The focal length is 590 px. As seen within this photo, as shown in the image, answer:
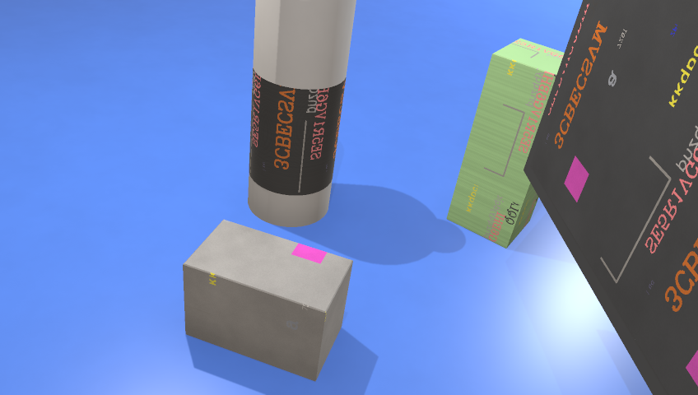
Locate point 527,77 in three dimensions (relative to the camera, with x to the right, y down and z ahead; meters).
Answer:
(0.162, -0.109, 0.538)

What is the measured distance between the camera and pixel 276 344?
44.8 centimetres

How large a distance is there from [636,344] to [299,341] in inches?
8.93

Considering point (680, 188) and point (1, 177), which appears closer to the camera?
point (680, 188)

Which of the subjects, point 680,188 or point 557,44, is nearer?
point 680,188

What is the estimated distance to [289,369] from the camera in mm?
459

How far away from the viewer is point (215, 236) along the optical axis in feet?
1.524

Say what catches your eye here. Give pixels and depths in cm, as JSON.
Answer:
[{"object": "box", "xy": [266, 297], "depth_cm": 42.5}]

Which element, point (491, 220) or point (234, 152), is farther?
point (234, 152)

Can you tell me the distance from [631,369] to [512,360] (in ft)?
0.349

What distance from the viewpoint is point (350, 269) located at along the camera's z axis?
0.462m

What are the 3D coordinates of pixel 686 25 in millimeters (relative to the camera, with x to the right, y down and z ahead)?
(174, -89, 305)

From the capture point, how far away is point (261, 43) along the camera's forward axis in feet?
1.694

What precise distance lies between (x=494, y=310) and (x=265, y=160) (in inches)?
10.19

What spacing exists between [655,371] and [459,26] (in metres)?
1.034

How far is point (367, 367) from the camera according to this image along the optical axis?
475 mm

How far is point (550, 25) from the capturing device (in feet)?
4.360

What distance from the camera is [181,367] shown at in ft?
1.482
